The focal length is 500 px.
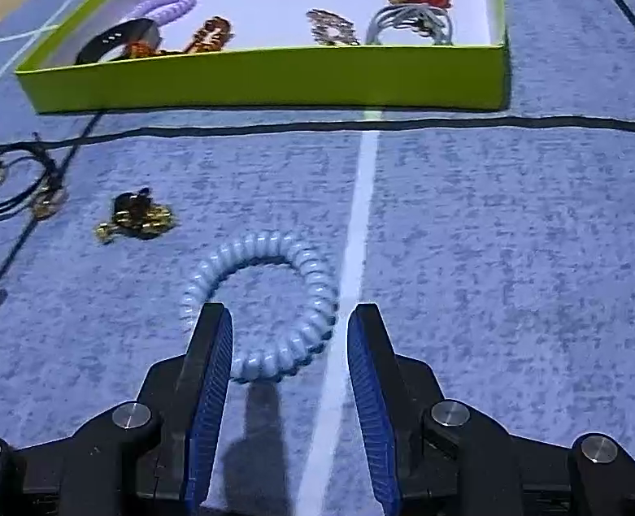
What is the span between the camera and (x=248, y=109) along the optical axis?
0.232 metres

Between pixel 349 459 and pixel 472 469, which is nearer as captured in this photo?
pixel 472 469

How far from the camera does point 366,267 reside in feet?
0.558

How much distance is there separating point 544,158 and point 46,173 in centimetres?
23.6

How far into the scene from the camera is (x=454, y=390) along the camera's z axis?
0.455 ft

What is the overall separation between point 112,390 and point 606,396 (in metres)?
0.155

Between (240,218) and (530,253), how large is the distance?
10.9 centimetres

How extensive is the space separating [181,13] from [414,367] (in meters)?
0.311

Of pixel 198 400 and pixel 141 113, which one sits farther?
pixel 141 113

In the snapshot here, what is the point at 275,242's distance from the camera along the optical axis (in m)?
0.177

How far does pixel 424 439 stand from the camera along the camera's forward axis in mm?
80

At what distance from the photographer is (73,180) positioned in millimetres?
224

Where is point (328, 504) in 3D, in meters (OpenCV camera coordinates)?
(0.004, 0.067, 0.125)

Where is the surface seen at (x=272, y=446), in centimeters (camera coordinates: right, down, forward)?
(-1.2, 5.5, 13.7)

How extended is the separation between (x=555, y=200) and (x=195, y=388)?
0.476 ft

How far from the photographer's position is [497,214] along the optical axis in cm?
17.2

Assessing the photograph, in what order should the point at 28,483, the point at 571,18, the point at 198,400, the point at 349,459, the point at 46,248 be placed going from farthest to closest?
the point at 571,18 > the point at 46,248 > the point at 349,459 > the point at 198,400 > the point at 28,483

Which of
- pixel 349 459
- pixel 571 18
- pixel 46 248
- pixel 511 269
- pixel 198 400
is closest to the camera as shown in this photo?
pixel 198 400

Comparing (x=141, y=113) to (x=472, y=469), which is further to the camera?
(x=141, y=113)

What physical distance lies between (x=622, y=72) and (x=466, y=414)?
0.697 ft

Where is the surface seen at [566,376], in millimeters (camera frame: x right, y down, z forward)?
(74, 37, 133)

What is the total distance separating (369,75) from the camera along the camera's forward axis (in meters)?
0.205

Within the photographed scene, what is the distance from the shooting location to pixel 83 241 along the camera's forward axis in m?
0.199
